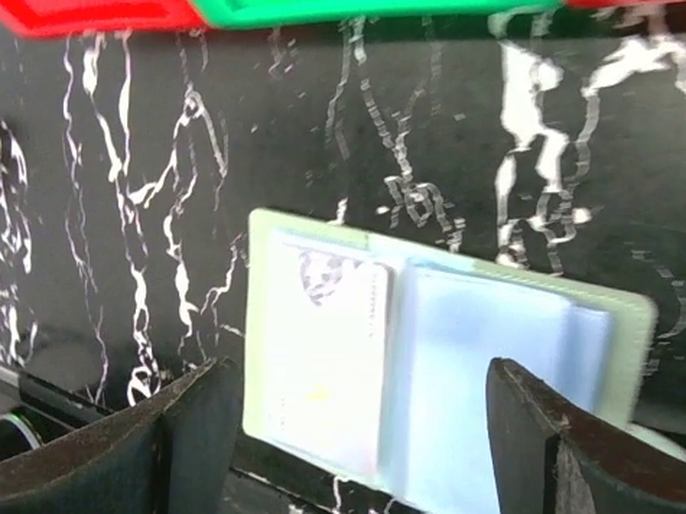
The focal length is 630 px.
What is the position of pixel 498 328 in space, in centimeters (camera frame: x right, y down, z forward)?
(5.1, 2.3, 20.1)

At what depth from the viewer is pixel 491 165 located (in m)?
0.20

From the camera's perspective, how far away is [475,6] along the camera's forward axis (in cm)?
16.6

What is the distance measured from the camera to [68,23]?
0.27 metres

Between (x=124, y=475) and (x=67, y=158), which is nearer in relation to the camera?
(x=124, y=475)

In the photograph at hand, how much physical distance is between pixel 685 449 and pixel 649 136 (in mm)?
94

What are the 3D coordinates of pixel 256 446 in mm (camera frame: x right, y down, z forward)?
(-40, 90, 295)

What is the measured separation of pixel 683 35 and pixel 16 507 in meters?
0.18

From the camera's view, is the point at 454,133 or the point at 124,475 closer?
the point at 124,475

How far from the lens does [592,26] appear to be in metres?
0.18

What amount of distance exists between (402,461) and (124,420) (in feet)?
0.50

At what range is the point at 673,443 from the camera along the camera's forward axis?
179 millimetres

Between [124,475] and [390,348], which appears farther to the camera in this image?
[390,348]

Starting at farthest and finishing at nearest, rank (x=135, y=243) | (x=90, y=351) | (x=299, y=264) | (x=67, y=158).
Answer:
(x=90, y=351), (x=67, y=158), (x=135, y=243), (x=299, y=264)

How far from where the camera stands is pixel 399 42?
0.21m

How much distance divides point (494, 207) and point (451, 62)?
0.160 ft

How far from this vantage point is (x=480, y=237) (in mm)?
209

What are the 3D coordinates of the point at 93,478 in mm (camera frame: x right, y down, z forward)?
(-31, 28, 79)

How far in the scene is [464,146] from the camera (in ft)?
0.68

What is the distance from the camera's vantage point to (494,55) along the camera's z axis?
196 millimetres

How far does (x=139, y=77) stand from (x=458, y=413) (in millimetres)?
206

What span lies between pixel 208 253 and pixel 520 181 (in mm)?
151

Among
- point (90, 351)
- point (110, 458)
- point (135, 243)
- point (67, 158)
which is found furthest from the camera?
point (90, 351)
